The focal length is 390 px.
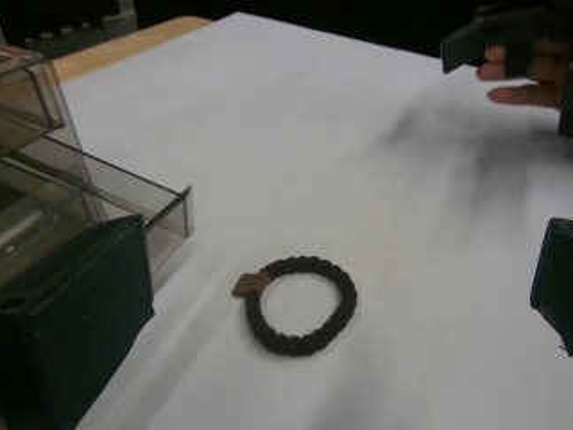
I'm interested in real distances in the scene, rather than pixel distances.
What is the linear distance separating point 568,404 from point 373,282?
10.7 cm

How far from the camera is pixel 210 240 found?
0.24 m

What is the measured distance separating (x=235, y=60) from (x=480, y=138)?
28.3 cm

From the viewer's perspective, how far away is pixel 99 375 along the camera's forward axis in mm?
71

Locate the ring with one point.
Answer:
[294,344]

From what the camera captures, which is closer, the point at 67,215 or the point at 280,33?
the point at 67,215

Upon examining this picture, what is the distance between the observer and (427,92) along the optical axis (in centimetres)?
41.9

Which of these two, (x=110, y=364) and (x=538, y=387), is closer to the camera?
(x=110, y=364)

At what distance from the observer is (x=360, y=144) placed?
334 millimetres

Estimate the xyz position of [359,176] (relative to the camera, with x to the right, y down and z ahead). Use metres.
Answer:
(0.056, -0.030, 0.298)

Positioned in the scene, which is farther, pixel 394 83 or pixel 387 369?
pixel 394 83

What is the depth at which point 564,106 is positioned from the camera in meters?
0.21

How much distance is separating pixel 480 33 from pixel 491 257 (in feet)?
0.56

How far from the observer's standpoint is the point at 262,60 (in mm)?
459

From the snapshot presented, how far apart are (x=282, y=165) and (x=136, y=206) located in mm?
132

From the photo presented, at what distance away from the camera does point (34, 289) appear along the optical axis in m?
0.06

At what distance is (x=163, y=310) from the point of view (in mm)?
203

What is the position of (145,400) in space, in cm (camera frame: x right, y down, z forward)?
(-6.1, 8.0, 17.0)
